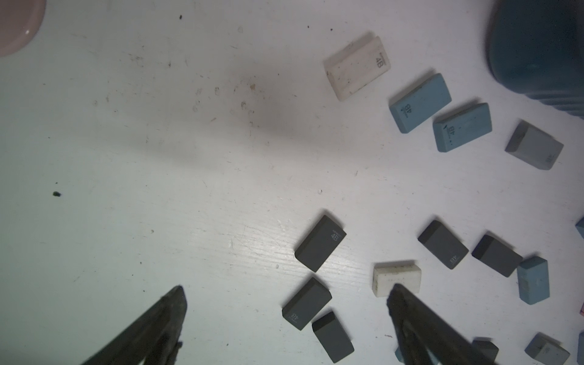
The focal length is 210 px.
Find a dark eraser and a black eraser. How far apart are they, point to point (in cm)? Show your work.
Dark eraser: pixel (313, 297), depth ≈ 19.1 cm
Black eraser: pixel (331, 335), depth ≈ 20.1 cm
Difference across the image ≈ 4.5 cm
Depth difference = 20.1 - 19.1 = 1.0 cm
Distance = √(difference across the image² + depth difference²) = √(4.5² + 1.0²) = 4.6 cm
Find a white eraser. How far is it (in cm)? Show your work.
Position in the image: (357, 65)
Opposite edges: (330, 83), (383, 47)
Span in the image = √((383 - 330)² + (83 - 47)²) = 64 px
Actual span ≈ 4.7 cm
Depth = focal length × actual span / span in the image = 210 × 4.7 / 64 = 15.4 cm
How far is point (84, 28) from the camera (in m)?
0.142
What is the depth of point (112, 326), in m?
0.185
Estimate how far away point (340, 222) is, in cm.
18.9
